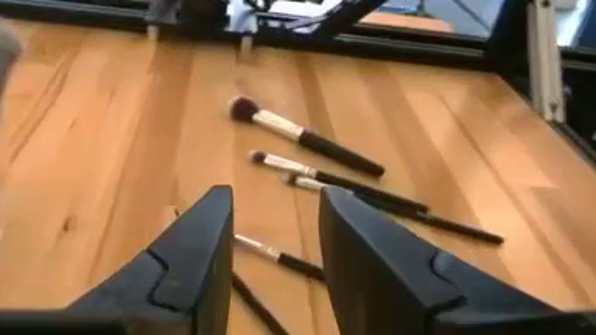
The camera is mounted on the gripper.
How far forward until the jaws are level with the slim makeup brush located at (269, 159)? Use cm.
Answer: Looks like 25.6 cm.
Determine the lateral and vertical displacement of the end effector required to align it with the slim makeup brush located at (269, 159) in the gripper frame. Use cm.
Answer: Move 1.7 cm right and 10.2 cm down.
